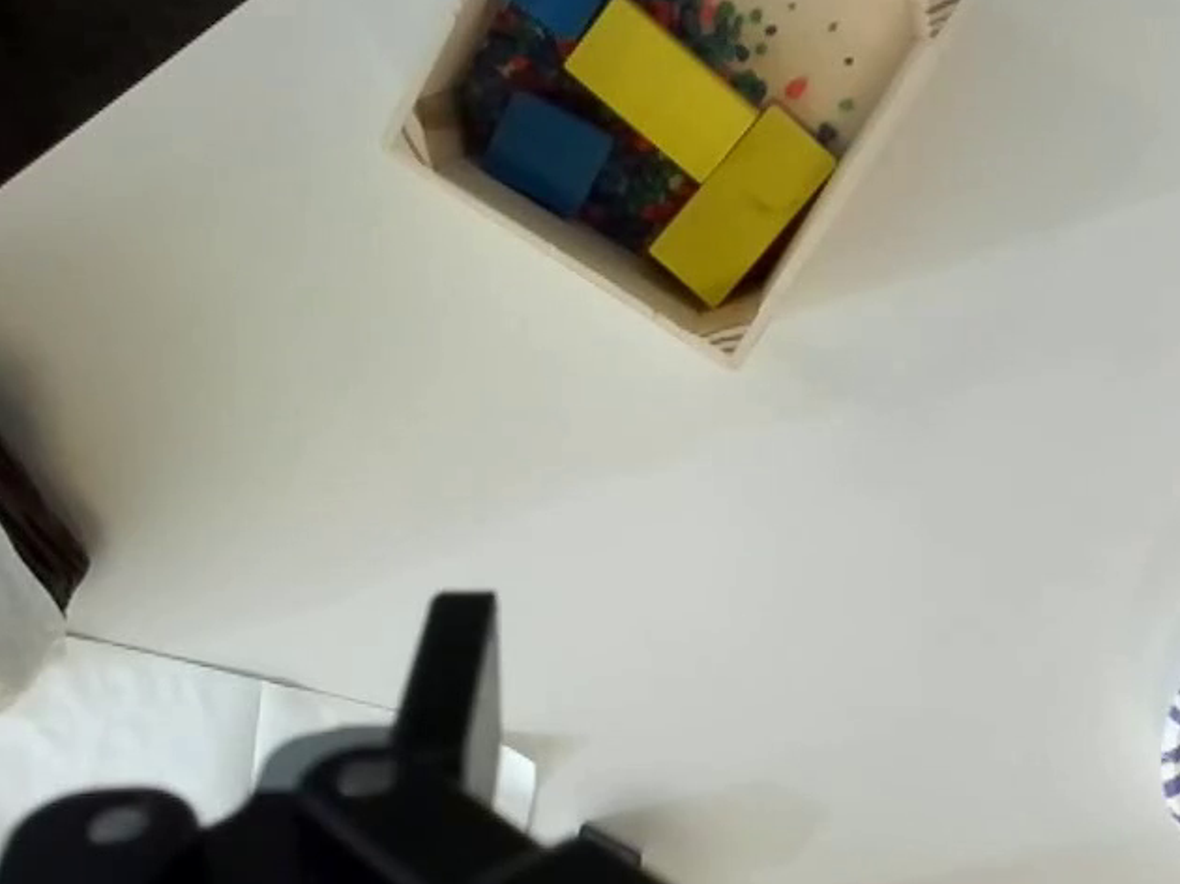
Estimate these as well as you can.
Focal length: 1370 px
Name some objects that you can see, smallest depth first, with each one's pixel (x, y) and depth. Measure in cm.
1. yellow block: [718, 236], 45.8 cm
2. blue block: [540, 150], 46.1 cm

